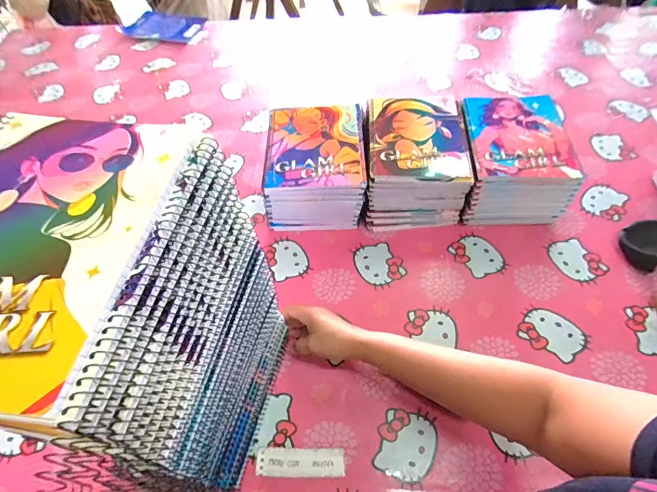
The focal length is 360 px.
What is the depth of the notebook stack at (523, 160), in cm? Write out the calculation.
Endpoints: (524, 96), (524, 225)
Real size ≈ 22.2 cm
Size in pixels = 225 - 96 = 129 px
Depth = focal length · real size / size in pixels = 360 · 22.2 / 129 = 62.0 cm
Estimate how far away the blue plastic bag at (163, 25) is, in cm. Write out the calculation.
Endpoints: (121, 27), (196, 35)
Real size ≈ 22.4 cm
Size in pixels = √((196 - 121)² + (35 - 27)²) = 75 px
Depth = focal length · real size / size in pixels = 360 · 22.4 / 75 = 107.5 cm
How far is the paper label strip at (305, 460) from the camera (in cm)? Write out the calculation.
Endpoints: (255, 462), (345, 462)
Real size ≈ 11.1 cm
Size in pixels = 345 - 255 = 90 px
Depth = focal length · real size / size in pixels = 360 · 11.1 / 90 = 44.4 cm
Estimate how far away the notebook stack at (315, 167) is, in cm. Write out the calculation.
Endpoints: (315, 106), (315, 229)
Real size ≈ 21.7 cm
Size in pixels = 229 - 106 = 123 px
Depth = focal length · real size / size in pixels = 360 · 21.7 / 123 = 63.5 cm
